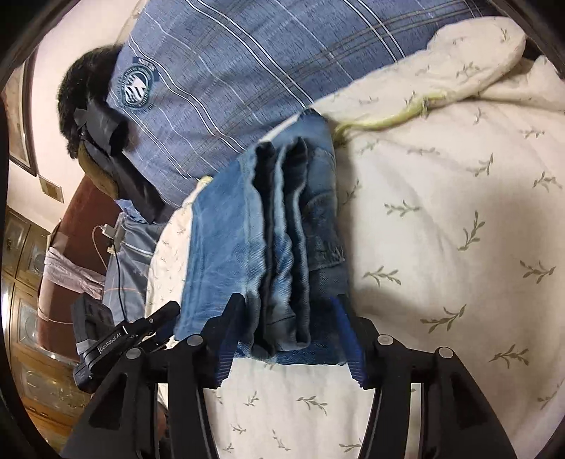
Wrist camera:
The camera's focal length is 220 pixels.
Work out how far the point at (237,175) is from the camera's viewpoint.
around 17.9 centimetres

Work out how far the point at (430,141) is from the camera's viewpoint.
around 13.0 centimetres

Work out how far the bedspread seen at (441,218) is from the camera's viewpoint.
around 11.1 centimetres

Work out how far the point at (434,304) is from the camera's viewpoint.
around 9.8 centimetres

